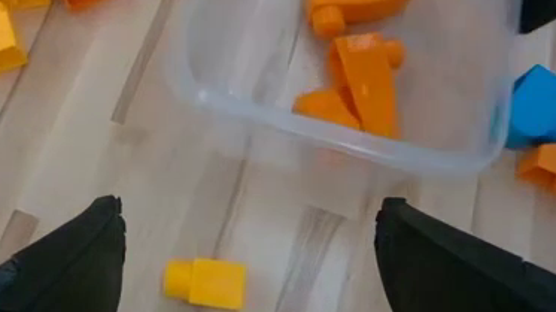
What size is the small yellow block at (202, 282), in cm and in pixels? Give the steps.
Real size ≈ 5.9 cm
Opposite edges: (164, 277), (245, 288)
Size in the image = √((245 - 164)² + (288 - 277)²) = 82 px
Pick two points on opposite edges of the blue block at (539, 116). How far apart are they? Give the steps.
Real size ≈ 6.1 cm
Opposite edges: (532, 68), (543, 142)
Size in the image = √((543 - 532)² + (142 - 68)²) = 75 px
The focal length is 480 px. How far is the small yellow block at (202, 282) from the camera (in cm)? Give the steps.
Distance from the camera = focal length · real size / size in the image = 480 · 5.9 / 82 = 34.5 cm
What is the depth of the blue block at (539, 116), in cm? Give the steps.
Distance from the camera = focal length · real size / size in the image = 480 · 6.1 / 75 = 39.0 cm
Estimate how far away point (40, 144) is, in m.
0.41
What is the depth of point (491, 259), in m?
0.07
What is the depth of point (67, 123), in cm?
41.1
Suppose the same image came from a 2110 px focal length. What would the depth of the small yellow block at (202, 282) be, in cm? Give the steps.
Distance from the camera = focal length · real size / size in the image = 2110 · 5.9 / 82 = 151.8 cm
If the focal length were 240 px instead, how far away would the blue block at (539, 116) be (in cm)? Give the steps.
Distance from the camera = focal length · real size / size in the image = 240 · 6.1 / 75 = 19.5 cm
